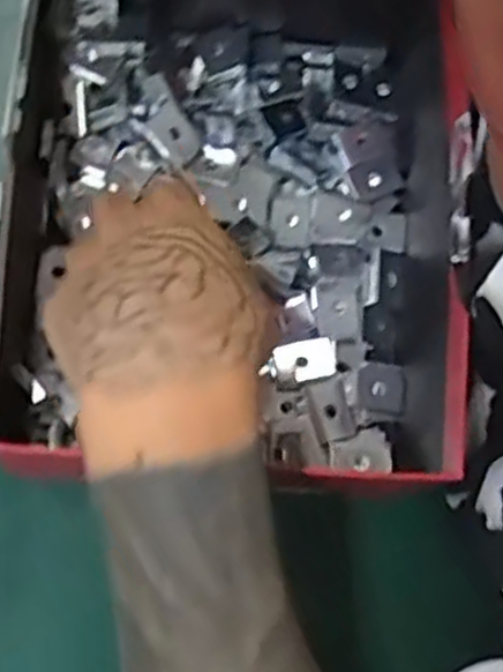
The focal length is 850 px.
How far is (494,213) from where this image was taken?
0.375m

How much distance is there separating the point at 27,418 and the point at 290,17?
0.806ft

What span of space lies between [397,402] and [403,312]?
4.5 cm

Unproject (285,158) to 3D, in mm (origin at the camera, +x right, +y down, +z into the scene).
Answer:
(17, -89, 441)

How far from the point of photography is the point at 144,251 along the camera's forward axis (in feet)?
0.966

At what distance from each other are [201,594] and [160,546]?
0.79 inches

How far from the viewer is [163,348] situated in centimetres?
25.7

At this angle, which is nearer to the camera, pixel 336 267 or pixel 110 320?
pixel 110 320

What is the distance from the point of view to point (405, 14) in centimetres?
45.1

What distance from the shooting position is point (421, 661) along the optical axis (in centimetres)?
42.1

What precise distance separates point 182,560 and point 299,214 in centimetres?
22.4

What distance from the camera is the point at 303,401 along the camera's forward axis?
15.97 inches

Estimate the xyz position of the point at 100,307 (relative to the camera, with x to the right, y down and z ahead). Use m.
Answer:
(-0.050, -0.009, 0.279)

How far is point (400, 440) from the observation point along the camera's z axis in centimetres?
40.9

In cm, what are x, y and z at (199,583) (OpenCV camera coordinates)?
(-1.6, 7.7, 26.0)

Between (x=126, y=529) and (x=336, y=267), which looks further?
(x=336, y=267)

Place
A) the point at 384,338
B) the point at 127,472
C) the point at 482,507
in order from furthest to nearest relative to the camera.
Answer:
the point at 384,338, the point at 482,507, the point at 127,472

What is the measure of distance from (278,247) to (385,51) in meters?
0.125

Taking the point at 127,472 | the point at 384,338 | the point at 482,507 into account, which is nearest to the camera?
the point at 127,472

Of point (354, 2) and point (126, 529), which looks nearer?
point (126, 529)

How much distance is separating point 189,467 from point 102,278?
0.257ft

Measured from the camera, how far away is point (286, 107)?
0.448m

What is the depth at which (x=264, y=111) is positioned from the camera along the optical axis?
1.444 ft
